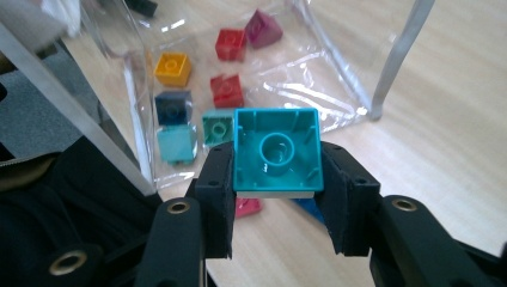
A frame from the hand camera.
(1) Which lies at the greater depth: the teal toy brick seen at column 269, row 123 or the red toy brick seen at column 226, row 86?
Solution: red toy brick
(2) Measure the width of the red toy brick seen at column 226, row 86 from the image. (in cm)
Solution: 3.1
